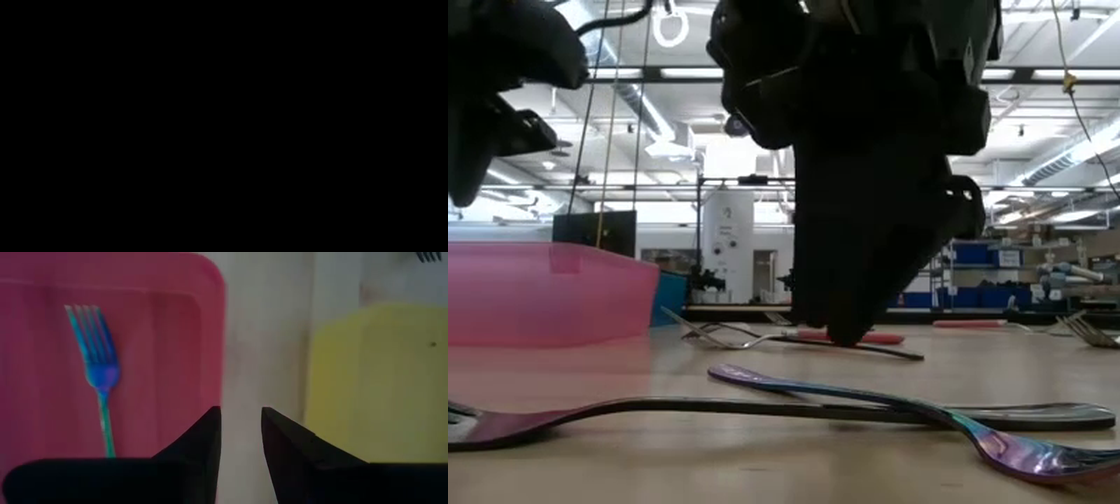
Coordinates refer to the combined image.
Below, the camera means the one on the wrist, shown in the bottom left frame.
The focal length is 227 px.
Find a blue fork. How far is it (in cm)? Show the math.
Location: (99, 381)
Edge pixels: (88, 382), (119, 373)
Size in pixels = sqrt((119 - 88)^2 + (382 - 373)^2) = 32 px
Actual size ≈ 2.5 cm
Depth = focal length * actual size / size in pixels = 227 * 2.5 / 32 = 17.7 cm
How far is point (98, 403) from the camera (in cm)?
19.3
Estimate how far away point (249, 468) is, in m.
0.226
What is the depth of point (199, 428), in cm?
7.9
